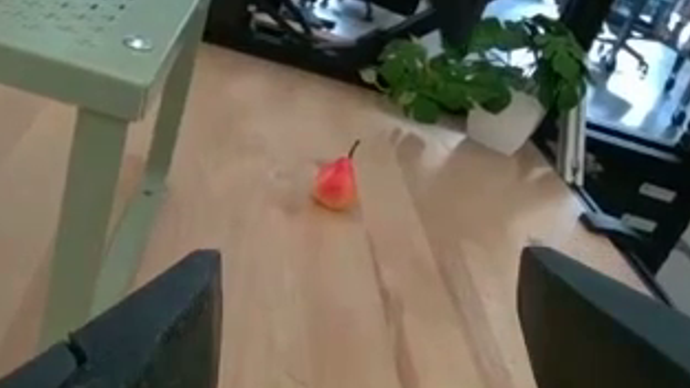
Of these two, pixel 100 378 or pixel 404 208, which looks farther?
pixel 404 208

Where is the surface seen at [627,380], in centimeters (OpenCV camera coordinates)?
(3.0, 2.0, 7.9)

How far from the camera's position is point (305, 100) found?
66.7cm

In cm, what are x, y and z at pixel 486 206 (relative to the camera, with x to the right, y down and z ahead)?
(11.4, 0.9, 59.5)

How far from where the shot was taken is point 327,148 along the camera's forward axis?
1.924 ft

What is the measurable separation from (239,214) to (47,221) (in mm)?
120

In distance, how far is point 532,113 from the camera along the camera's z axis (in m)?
0.697

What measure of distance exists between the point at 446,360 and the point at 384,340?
0.035m

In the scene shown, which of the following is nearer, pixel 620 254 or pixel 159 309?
pixel 159 309

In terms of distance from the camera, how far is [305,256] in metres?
0.435

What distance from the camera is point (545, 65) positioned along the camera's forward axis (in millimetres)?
667

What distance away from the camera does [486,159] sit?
68.9cm

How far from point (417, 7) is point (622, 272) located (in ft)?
2.372

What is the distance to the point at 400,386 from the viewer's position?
0.362 metres

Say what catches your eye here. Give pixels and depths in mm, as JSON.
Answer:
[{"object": "fruit", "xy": [338, 181], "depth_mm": 499}]

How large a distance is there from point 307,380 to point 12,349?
13.3 cm

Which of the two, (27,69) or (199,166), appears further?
(199,166)

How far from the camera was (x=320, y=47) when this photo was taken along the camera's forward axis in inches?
29.63
